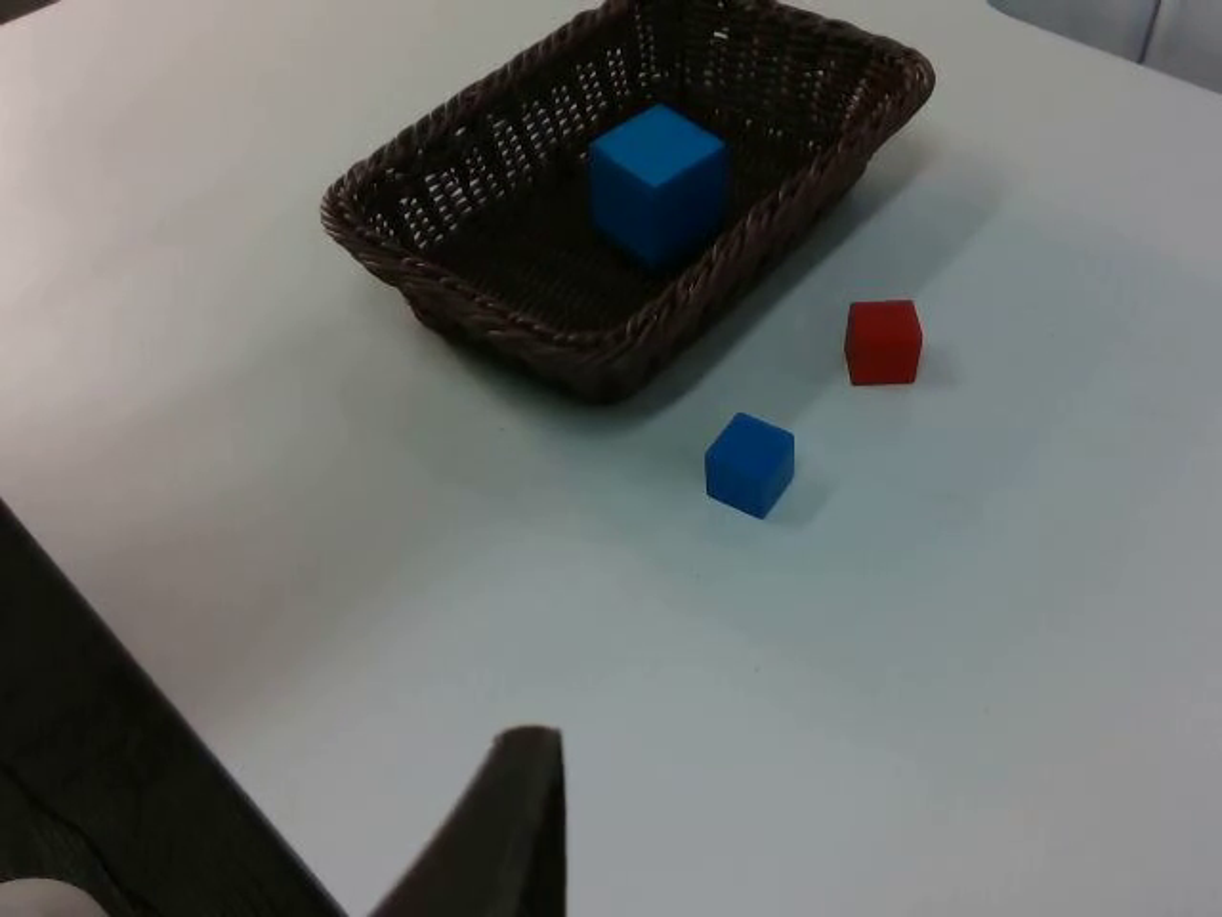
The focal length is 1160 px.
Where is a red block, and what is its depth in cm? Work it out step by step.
Position in the image: (881, 344)
Edges: (884, 300), (884, 384)
Size in the image = 384 - 300 = 84 px
Real size ≈ 3.9 cm
Distance = focal length · real size / size in the image = 1160 · 3.9 / 84 = 53.9 cm
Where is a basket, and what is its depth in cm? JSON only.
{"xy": [499, 323], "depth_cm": 50.0}
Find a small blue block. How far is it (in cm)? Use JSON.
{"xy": [747, 467], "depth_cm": 48.5}
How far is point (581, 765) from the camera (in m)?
0.427
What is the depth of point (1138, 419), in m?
0.529
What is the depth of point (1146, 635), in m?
0.452
